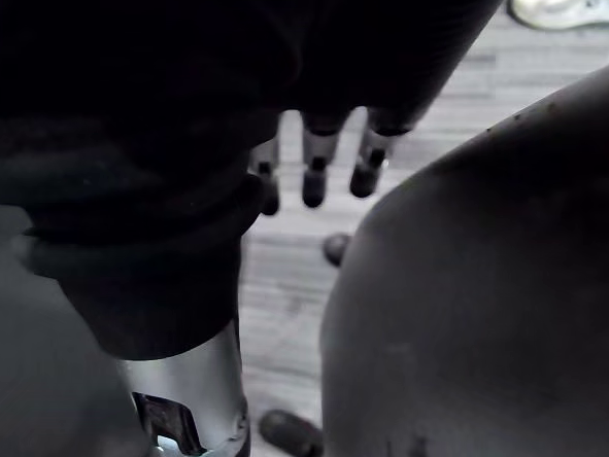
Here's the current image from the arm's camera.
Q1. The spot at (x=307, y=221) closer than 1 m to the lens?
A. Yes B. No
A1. A

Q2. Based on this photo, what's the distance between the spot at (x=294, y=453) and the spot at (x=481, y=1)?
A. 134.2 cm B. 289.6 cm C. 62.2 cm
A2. C

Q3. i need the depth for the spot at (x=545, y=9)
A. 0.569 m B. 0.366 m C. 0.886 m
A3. A

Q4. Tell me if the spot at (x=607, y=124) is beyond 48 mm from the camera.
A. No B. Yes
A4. B

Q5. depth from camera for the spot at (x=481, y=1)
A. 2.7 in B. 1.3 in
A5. A

